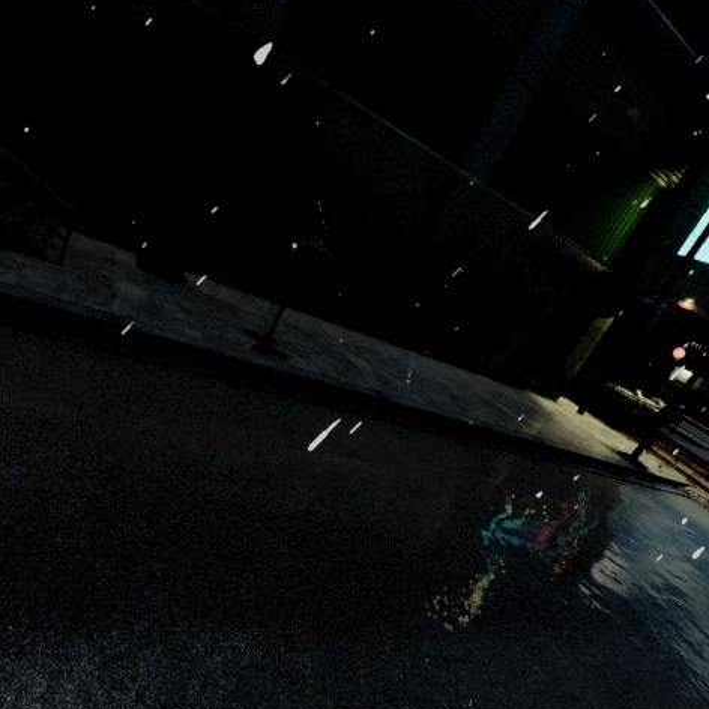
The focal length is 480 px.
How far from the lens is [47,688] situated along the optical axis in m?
2.71

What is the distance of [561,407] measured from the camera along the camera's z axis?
18.0 meters

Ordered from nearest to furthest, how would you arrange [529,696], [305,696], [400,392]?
[305,696] < [529,696] < [400,392]

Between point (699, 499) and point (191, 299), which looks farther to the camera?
point (699, 499)

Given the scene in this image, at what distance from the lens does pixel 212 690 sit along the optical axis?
319 centimetres

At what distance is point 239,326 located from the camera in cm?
911

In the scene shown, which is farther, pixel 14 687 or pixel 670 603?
pixel 670 603

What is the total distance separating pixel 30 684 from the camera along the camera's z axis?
269 centimetres

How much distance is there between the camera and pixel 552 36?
39.0 feet

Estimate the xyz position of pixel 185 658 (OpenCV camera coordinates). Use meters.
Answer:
(-1.17, 2.09, 3.27)

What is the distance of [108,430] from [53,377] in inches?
41.1

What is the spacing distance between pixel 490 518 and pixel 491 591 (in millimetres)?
1799

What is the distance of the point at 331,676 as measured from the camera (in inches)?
147

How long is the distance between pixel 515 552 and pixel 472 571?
131 cm

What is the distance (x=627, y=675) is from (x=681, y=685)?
0.94 metres

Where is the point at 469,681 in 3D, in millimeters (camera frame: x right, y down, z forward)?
(1002, 2900, 4410)

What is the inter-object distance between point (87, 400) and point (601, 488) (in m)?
11.5

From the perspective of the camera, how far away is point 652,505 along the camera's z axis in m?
12.9

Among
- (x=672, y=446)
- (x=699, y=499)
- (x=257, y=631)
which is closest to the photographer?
(x=257, y=631)

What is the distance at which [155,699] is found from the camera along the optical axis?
9.70 ft

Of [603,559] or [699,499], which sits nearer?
[603,559]

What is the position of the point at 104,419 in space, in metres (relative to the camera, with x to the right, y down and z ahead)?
(-2.74, 0.71, 5.09)

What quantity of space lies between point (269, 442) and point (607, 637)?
4.81 metres
